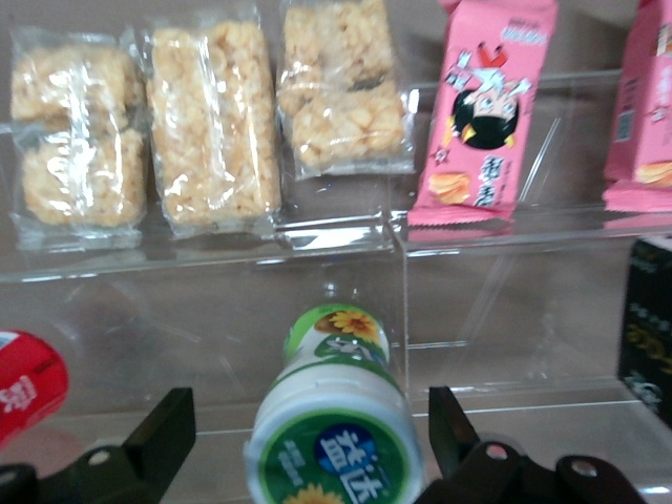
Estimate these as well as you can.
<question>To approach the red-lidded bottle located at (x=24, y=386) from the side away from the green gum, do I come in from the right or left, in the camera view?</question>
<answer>left</answer>
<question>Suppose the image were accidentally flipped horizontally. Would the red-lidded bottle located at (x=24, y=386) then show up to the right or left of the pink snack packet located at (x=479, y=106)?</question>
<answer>right</answer>
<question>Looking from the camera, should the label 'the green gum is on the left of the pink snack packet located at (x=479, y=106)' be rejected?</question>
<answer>no</answer>
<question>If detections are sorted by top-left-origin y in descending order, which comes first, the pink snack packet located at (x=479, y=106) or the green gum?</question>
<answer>the green gum</answer>
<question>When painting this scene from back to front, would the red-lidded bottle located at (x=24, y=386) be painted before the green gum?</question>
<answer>yes</answer>
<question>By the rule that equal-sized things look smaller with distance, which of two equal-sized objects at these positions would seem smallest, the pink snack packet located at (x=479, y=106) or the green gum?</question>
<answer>the pink snack packet</answer>
